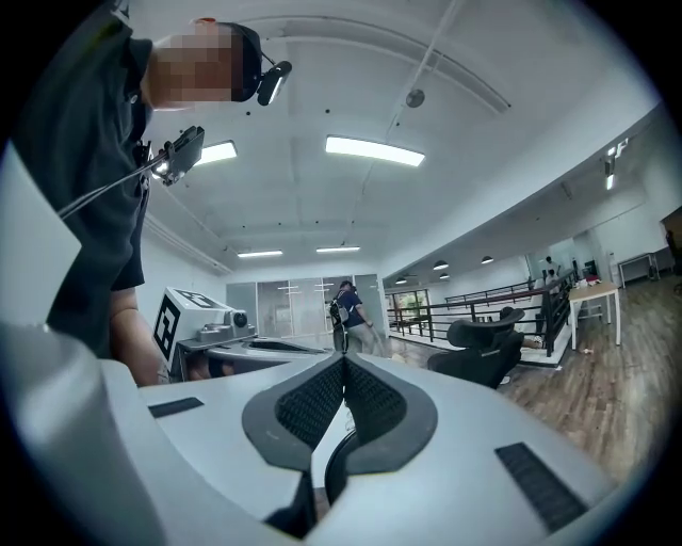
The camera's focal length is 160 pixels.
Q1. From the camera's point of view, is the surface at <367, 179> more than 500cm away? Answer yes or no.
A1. no

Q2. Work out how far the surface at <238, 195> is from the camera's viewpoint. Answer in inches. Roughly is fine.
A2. 112in

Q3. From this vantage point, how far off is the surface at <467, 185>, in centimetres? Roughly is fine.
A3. 216cm

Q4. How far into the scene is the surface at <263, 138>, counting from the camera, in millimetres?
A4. 1818mm

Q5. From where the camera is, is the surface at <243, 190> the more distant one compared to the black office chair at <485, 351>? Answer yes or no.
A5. yes

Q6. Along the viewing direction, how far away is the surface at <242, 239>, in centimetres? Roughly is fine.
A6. 444cm

